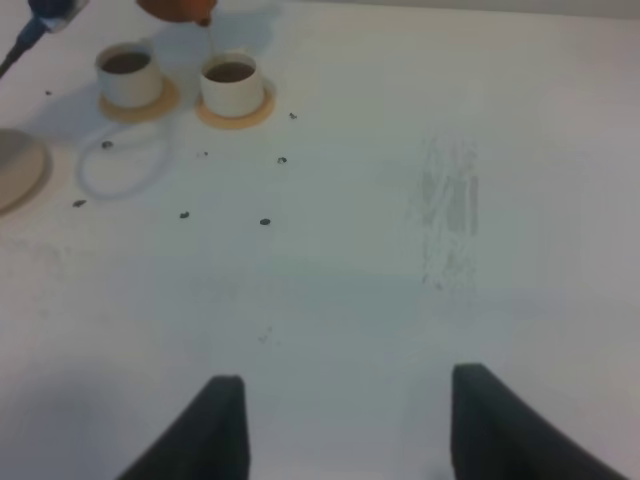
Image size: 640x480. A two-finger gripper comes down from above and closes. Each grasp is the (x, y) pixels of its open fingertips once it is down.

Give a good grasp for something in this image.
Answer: [[88, 96], [176, 78]]

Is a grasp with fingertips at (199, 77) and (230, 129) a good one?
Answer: Yes

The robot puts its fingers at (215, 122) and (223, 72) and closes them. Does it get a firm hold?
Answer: Yes

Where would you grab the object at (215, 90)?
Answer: [[190, 102], [274, 90]]

